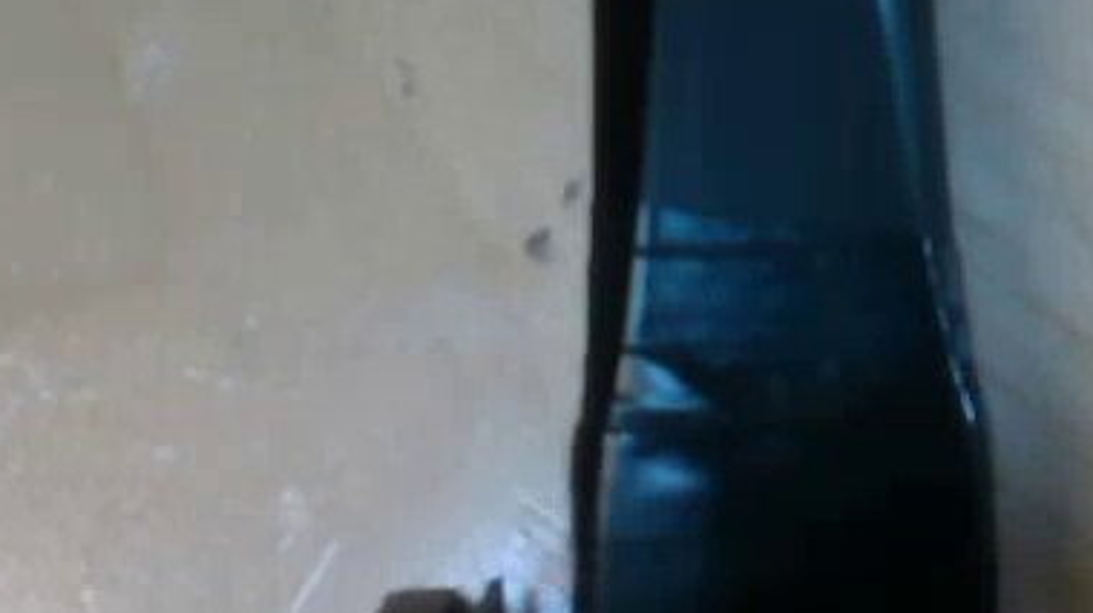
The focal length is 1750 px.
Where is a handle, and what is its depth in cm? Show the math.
Position in the image: (763, 148)
Opposite edges: (593, 143), (939, 143)
Size in pixels = 939 − 593 = 346 px
Actual size ≈ 2.0 cm
Distance from the camera = focal length × actual size / size in pixels = 1750 × 2.0 / 346 = 10.1 cm
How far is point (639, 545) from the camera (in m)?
0.099
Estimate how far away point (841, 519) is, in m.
0.100
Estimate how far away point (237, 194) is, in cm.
13.0
